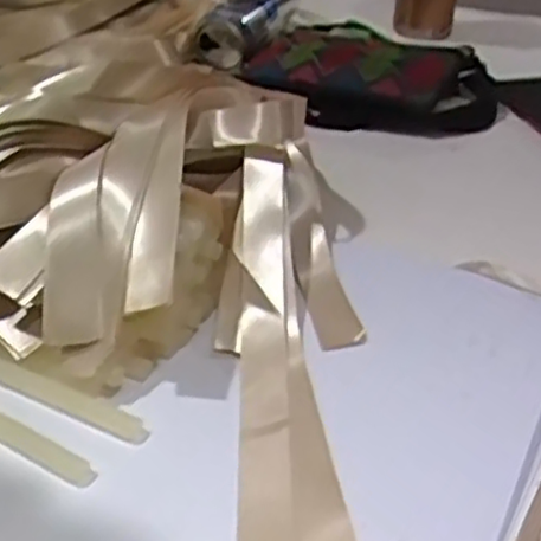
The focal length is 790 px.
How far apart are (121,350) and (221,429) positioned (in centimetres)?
6.8

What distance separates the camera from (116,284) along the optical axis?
0.426 m

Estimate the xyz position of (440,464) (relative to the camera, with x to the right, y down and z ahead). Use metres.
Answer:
(0.082, 0.093, 0.381)

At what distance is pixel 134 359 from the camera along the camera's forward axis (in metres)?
0.440

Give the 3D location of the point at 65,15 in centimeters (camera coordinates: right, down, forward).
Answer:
(-22.0, -27.3, 85.1)

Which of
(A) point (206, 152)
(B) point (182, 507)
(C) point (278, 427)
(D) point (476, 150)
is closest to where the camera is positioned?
(B) point (182, 507)

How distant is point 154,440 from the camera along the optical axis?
0.405 meters

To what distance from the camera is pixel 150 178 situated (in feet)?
1.492

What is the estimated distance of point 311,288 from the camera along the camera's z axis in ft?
1.639

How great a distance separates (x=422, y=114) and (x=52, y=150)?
343mm

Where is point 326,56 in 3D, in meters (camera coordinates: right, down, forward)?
(0.051, -0.198, 0.723)

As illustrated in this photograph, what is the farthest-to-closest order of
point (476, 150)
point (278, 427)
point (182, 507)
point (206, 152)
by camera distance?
point (476, 150) > point (206, 152) > point (278, 427) > point (182, 507)

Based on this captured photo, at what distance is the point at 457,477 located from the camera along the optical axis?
1.233ft

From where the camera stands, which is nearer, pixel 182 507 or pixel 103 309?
pixel 182 507

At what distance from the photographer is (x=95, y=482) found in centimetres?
38.6

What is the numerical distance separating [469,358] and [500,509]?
0.092 meters

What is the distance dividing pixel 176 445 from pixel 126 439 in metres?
0.026

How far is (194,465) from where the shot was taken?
0.394m

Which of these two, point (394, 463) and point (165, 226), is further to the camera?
point (165, 226)

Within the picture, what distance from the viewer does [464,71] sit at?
2.420 ft

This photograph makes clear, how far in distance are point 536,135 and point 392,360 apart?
0.307 m

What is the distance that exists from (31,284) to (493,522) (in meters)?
0.259

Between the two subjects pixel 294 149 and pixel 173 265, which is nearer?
pixel 173 265
